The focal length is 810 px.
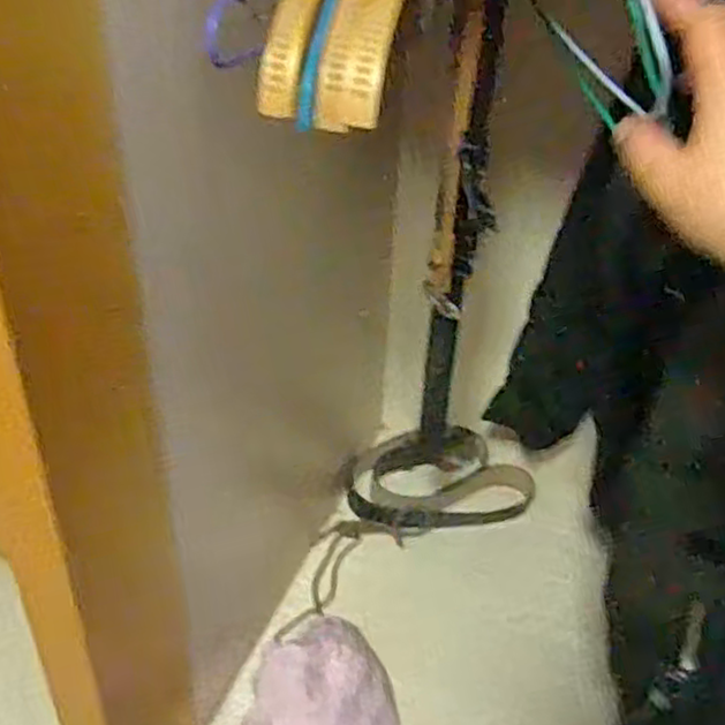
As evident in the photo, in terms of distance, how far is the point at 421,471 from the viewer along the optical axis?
1.158m

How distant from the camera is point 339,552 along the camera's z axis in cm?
103.3

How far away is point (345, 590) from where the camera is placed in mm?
1028

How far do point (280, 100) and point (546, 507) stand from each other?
30.30 inches

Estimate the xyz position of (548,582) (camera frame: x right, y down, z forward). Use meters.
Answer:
(0.253, 0.296, 1.082)

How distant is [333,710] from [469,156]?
1.804 feet

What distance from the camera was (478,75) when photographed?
2.118ft

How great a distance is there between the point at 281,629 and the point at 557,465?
419 millimetres

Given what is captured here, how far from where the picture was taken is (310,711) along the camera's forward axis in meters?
0.804

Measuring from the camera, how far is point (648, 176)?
0.338m

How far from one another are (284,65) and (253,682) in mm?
629

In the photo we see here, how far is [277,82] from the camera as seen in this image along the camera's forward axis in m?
0.480

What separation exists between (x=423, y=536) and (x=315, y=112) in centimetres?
71.3

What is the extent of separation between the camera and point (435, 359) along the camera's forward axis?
2.779ft

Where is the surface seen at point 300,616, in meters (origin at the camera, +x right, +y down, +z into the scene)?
(-0.070, 0.297, 0.978)

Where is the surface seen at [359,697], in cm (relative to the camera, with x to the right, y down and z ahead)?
(0.0, 33.9, 83.9)

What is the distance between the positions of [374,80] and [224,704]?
26.85 inches

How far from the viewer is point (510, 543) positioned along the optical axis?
108.7 cm
